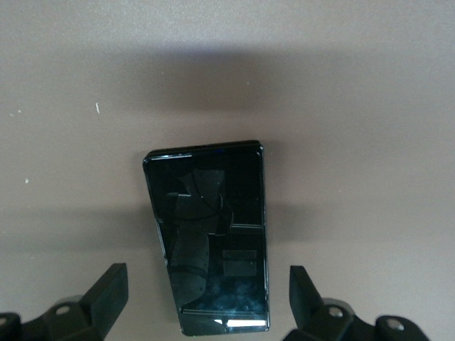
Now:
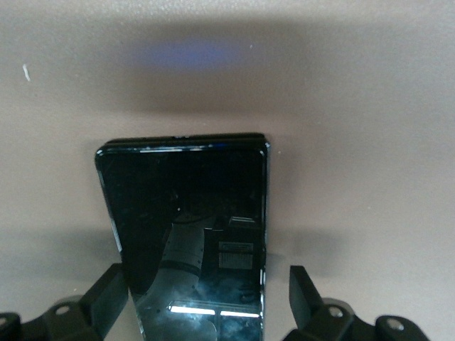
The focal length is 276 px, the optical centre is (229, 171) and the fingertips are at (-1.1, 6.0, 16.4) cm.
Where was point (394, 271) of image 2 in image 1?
[362, 238]
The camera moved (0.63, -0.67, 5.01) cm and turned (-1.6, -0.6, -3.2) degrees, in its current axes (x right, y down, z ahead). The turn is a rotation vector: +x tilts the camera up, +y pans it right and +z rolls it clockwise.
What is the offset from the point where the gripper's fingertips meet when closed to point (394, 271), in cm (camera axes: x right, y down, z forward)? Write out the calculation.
Same point in image 1: (362, 238)
Lens distortion: small
Corrected for the turn = (362, 238) rotated by (1.6, 0.6, 3.2) degrees = (361, 238)
Parallax in x = 361 - 394 = -33 px
Pixels from centre = 361 - 229 = 132 px
Depth = (focal length * move right - pixels from centre * move ahead) / parallax = (276 * 0.63 - 132 * 5.01) / (-33) = (173.88 - 661.32) / (-33) = -487.44 / (-33) = 14.8 cm
Right of the camera ≈ 9.0 cm
Down from the camera ≈ 5.4 cm
Offset = (right, down, depth) - fingertips = (9.0, 5.4, 14.8) - (-1.1, 6.0, 16.4) = (10.1, -0.6, -1.6) cm
If I closed now, would that point be between the fingertips? no
